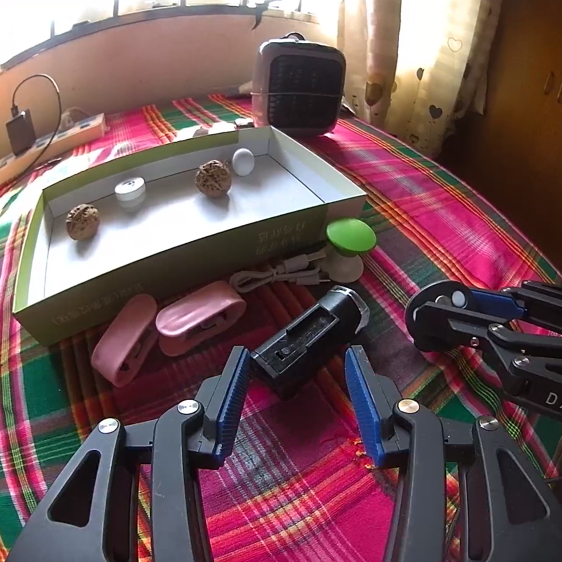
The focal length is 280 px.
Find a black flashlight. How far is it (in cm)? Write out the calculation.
Pixel: (312, 337)
Edge pixels: (295, 318), (328, 359)
Apparent span = √((328 − 295)² + (359 − 318)²) = 53 px
Actual span ≈ 2.5 cm
Depth = focal length × actual span ÷ apparent span = 280 × 2.5 ÷ 53 = 13.2 cm
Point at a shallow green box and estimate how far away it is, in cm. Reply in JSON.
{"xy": [190, 251], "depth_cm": 13.8}
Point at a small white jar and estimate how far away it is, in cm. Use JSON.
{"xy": [130, 193], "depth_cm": 18.6}
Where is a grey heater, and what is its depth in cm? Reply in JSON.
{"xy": [298, 89], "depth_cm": 27.4}
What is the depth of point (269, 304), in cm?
16.3
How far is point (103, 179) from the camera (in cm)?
19.2
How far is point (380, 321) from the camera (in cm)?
16.7
